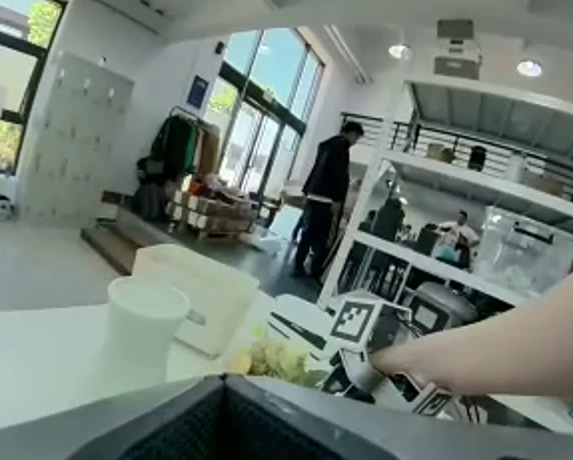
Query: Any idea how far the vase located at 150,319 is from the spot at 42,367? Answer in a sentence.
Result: As the crow flies, the vase located at 150,319 to the spot at 42,367 is 0.26 m.
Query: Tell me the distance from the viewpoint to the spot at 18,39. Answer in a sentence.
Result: The depth of the spot at 18,39 is 2.13 m.
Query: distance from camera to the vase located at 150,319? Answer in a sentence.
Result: The distance from the camera to the vase located at 150,319 is 0.18 m.
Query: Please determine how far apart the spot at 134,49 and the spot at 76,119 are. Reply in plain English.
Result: Straight-line distance, the spot at 134,49 to the spot at 76,119: 1.35 m.
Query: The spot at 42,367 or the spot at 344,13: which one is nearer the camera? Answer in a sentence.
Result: For the spot at 42,367 versus the spot at 344,13, closer to the camera is the spot at 42,367.
